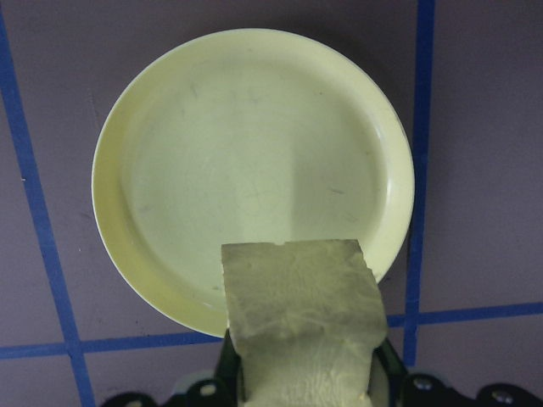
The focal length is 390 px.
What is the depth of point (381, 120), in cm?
22.6
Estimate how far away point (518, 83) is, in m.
0.233
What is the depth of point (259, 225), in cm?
24.9
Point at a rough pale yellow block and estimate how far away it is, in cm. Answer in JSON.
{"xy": [301, 315], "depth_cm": 13.7}
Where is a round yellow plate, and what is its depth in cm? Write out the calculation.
Pixel: (170, 170)
Edges: (97, 228), (399, 120)
Size in pixels = √((399 − 97)² + (228 − 120)²) = 321 px
Real size ≈ 18.3 cm
Distance = focal length × real size / size in pixels = 390 × 18.3 / 321 = 22.2 cm
